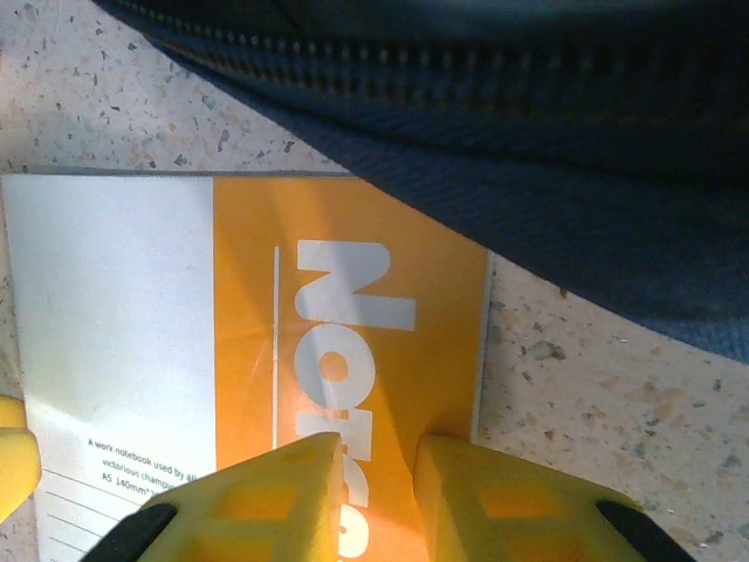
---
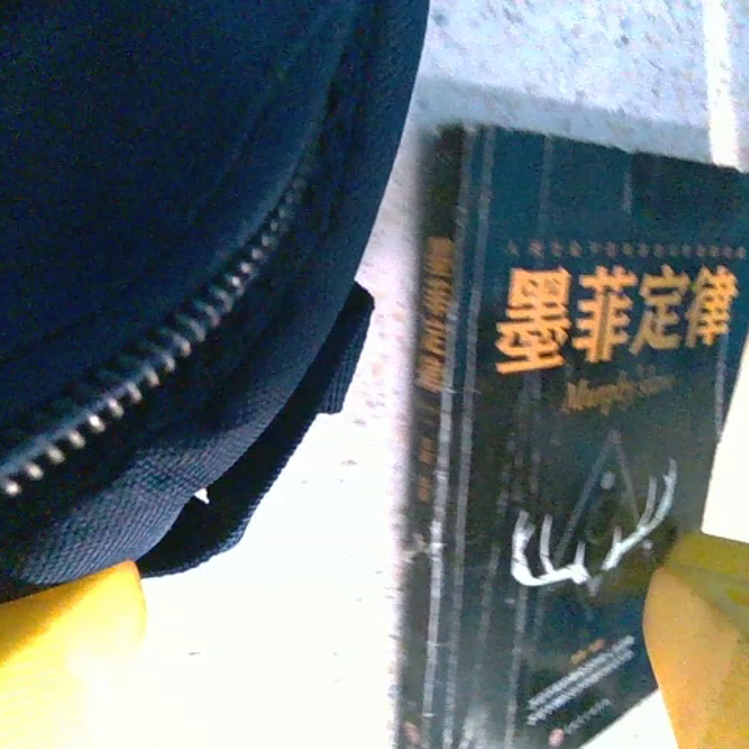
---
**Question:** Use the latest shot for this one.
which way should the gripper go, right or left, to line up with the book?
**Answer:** right

